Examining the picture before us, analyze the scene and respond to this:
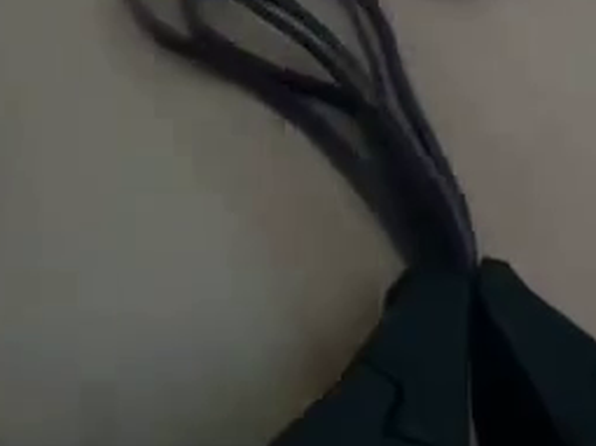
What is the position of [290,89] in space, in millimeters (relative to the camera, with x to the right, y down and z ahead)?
(-1, -20, 112)

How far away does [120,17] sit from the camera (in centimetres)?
11.1

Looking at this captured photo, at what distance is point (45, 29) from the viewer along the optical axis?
10.9 centimetres

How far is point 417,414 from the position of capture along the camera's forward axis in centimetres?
6.4

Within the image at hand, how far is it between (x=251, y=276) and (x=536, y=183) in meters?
0.05

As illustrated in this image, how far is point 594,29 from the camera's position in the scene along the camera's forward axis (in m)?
0.12

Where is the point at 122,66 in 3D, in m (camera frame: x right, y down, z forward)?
(-0.024, -0.022, 0.109)

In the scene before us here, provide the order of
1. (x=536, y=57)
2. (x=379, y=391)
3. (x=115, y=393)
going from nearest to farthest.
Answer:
(x=379, y=391)
(x=115, y=393)
(x=536, y=57)

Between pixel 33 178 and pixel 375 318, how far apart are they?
49 mm

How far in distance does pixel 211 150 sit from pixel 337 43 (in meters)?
0.03

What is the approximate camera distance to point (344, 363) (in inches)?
4.06

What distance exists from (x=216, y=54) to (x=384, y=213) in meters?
0.03

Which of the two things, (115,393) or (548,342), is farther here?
(115,393)

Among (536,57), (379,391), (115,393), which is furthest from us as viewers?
(536,57)

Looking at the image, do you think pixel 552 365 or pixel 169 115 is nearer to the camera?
pixel 552 365

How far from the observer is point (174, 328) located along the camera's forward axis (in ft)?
0.33

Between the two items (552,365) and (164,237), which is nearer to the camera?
(552,365)

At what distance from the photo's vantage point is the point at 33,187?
0.10m

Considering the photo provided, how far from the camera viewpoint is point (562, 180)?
0.12 meters

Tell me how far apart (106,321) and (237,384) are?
18 millimetres

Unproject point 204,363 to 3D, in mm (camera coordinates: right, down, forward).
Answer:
(-12, 18, 101)

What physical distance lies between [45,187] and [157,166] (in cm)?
1.4

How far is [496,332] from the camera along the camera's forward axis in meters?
0.08
